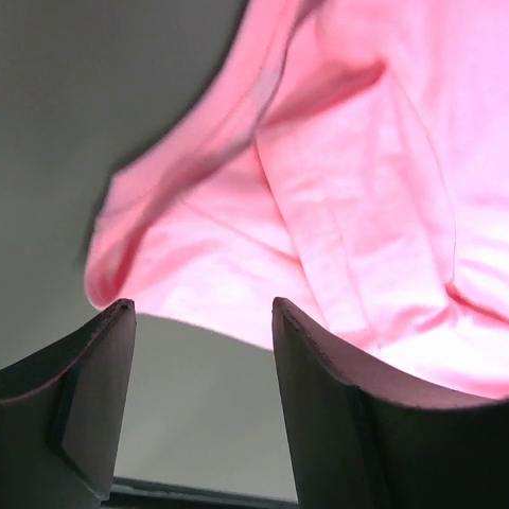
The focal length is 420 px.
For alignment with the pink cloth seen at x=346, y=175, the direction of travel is right.
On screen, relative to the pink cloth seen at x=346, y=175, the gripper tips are lower.
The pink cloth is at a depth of 198 millimeters.
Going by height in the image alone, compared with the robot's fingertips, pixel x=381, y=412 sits lower.
